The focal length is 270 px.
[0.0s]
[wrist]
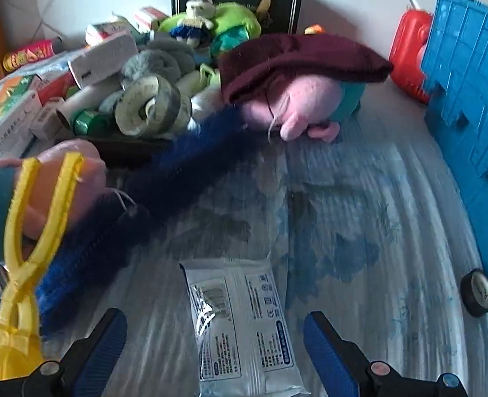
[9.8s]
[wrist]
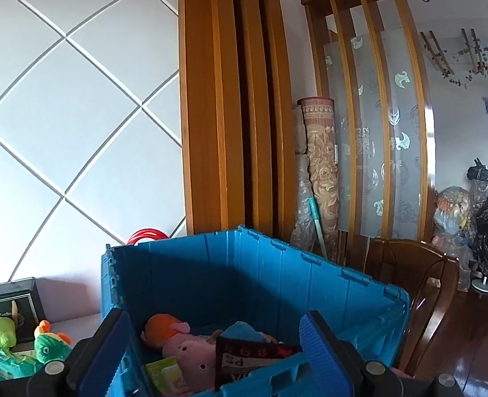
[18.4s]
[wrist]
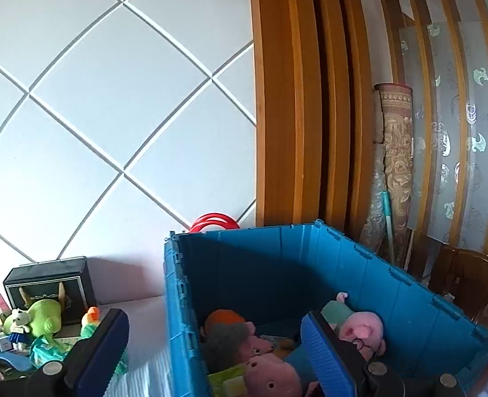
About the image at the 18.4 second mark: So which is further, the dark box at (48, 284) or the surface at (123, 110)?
The surface at (123, 110).

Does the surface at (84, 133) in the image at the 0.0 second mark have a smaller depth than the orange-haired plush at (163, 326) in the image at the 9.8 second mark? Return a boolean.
True

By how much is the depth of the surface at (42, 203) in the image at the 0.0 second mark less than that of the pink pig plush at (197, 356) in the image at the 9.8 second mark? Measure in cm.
24.8 cm.

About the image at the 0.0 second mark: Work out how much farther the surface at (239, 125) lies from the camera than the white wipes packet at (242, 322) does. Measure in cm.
Approximately 13.7 cm.

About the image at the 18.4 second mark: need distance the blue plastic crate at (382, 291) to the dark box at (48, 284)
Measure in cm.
Approximately 85.9 cm.

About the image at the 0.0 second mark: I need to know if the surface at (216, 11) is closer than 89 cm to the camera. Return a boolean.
True

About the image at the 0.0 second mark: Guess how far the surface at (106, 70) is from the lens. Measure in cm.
Approximately 29.7 cm.

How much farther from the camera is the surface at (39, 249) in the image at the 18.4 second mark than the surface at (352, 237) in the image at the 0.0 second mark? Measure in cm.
44.4 cm.

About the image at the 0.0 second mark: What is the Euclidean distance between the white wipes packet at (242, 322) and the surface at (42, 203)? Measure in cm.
Approximately 16.9 cm.

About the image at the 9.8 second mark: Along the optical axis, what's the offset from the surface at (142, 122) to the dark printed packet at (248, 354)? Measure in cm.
Approximately -52.0 cm.

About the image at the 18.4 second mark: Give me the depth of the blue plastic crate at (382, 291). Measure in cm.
Approximately 46.5 cm.

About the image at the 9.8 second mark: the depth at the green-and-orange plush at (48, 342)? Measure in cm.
Approximately 46.6 cm.

